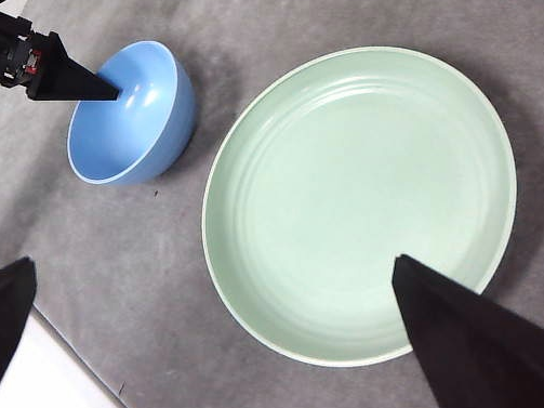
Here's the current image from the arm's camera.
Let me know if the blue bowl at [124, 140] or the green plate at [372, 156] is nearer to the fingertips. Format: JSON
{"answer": "green plate"}
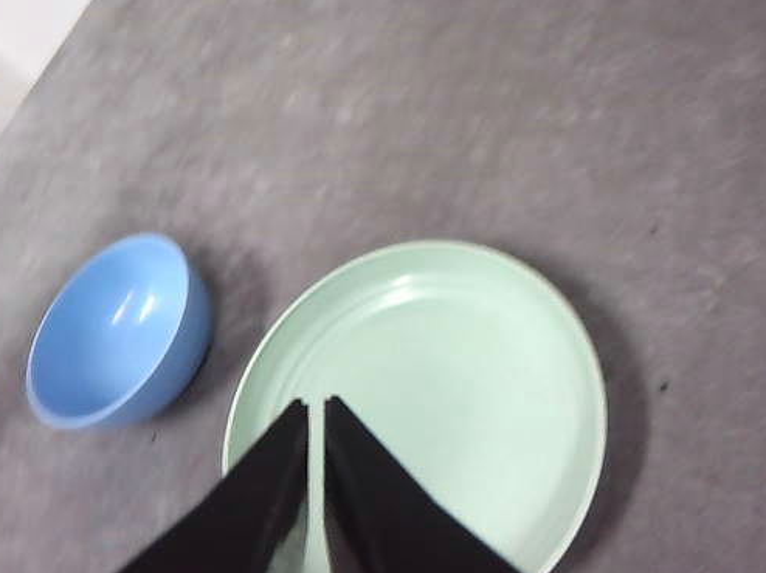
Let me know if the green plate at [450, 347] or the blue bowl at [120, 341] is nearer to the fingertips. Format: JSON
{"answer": "green plate"}
